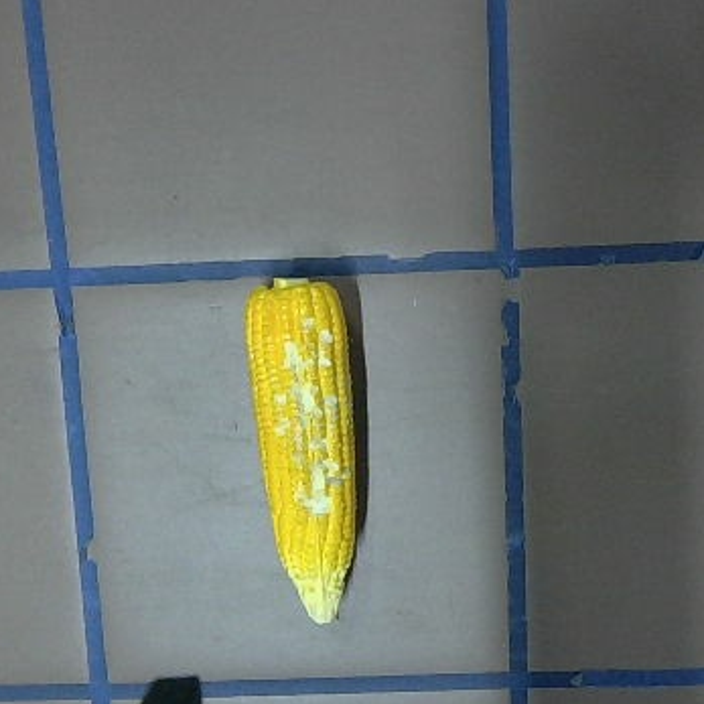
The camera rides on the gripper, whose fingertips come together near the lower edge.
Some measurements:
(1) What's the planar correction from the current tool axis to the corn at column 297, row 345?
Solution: 2.7 inches to the left and 1.2 inches up, then it's aligned.
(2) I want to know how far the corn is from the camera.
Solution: I'd estimate 17.9 inches.
